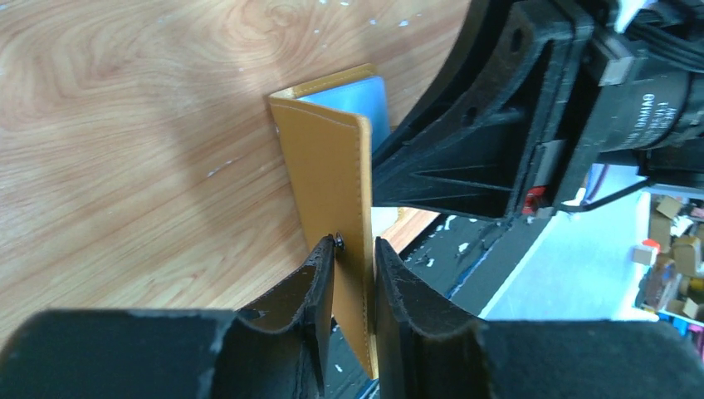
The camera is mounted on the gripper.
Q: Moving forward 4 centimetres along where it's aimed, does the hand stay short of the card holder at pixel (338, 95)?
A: Yes.
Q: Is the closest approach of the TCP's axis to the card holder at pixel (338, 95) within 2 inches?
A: Yes.
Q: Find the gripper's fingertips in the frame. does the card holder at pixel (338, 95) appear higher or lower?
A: Higher.
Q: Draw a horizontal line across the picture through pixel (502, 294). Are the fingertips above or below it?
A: Above.
